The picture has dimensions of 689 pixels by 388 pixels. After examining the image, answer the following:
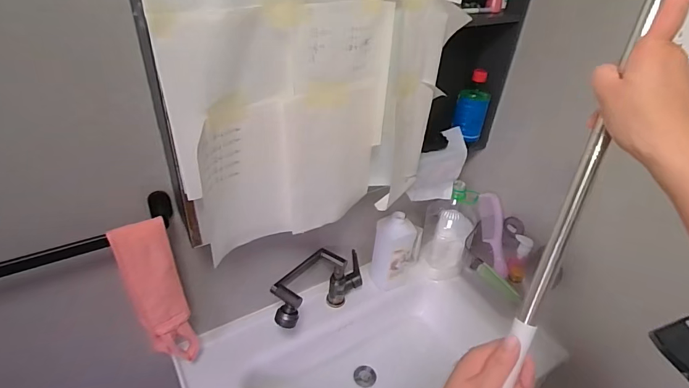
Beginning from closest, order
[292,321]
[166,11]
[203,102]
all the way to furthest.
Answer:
[166,11] → [203,102] → [292,321]

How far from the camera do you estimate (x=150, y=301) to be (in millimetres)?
715

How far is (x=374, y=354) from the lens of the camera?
1.040 metres

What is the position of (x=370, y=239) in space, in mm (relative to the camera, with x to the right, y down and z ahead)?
(72, 124, 1092)

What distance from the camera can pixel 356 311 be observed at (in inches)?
40.68

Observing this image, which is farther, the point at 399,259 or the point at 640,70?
the point at 399,259

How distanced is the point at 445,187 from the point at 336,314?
16.59 inches

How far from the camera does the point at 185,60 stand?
48.6 cm

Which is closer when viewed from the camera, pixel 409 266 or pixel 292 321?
pixel 292 321

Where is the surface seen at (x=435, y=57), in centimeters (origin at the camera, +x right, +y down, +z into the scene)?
(16.5, -24.8, 72.5)

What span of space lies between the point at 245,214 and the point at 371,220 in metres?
0.483

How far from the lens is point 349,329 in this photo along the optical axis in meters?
1.015

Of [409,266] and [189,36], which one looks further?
[409,266]

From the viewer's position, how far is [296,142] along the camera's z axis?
63.3 centimetres

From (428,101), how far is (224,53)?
1.341ft

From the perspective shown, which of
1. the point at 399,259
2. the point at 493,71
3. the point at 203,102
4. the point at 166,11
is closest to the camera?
the point at 166,11

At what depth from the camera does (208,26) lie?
0.477 m

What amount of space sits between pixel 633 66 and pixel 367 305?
0.829 metres

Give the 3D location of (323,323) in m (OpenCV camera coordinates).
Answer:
(-0.052, 0.324, 1.001)

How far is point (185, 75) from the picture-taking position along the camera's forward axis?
0.496 metres

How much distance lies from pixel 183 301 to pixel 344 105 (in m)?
0.475

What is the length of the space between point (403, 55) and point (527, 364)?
0.498 meters

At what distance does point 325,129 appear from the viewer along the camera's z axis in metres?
0.648
